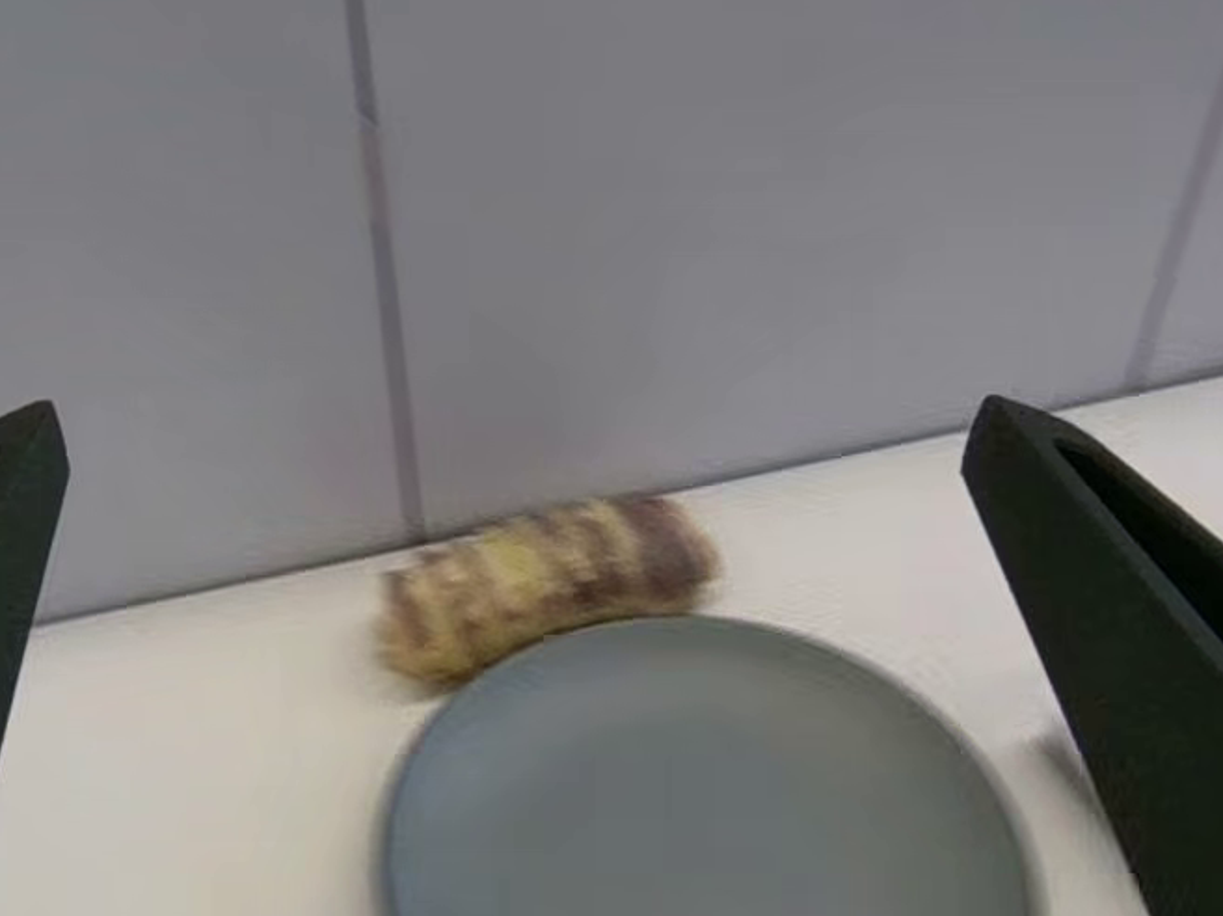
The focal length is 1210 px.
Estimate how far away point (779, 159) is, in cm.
53.3
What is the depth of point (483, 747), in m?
0.481
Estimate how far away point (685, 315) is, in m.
0.571
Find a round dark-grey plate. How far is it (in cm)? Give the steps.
Position in the image: (710, 868)
Edges: (382, 870), (1024, 861)
Size in pixels = √((1024 − 382)² + (870 − 861)²) = 642 px
Real size ≈ 22.4 cm
Distance = focal length × real size ÷ size in pixels = 1210 × 22.4 ÷ 642 = 42.2 cm
